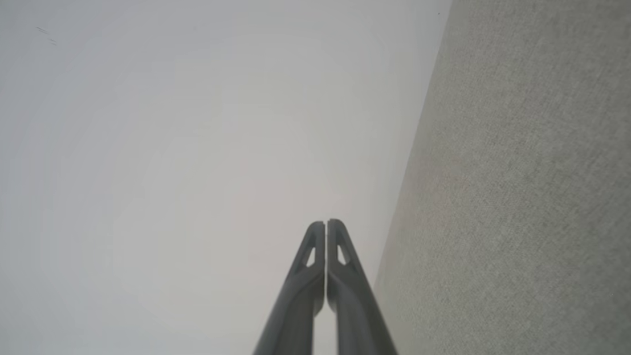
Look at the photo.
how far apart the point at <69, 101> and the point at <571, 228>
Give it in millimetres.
619
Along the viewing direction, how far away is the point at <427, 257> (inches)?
12.3
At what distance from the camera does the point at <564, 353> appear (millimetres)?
140
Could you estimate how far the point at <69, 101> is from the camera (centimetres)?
43.9
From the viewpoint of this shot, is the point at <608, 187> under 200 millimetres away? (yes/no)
Yes.
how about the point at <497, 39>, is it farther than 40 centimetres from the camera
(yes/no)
No.
